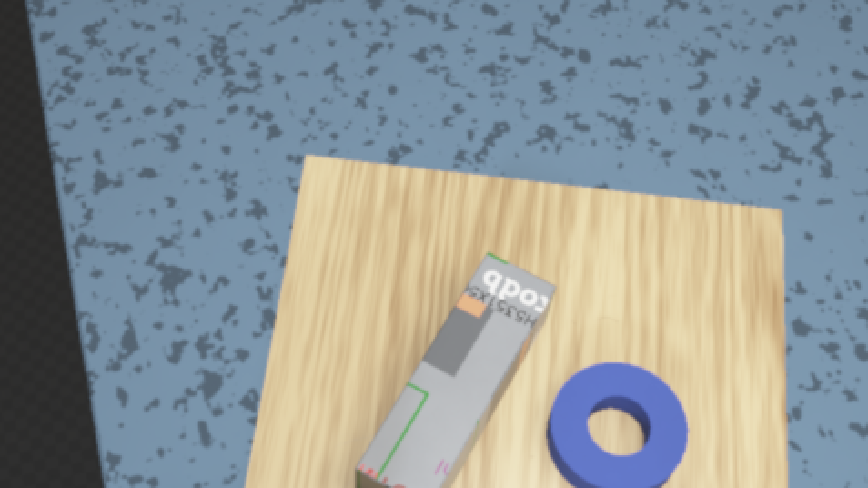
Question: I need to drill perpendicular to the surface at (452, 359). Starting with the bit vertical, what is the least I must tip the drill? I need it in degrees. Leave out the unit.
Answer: 0

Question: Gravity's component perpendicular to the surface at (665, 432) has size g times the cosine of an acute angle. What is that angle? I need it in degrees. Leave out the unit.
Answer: 0

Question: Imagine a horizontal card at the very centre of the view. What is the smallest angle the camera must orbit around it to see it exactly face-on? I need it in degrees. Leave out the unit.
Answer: 28

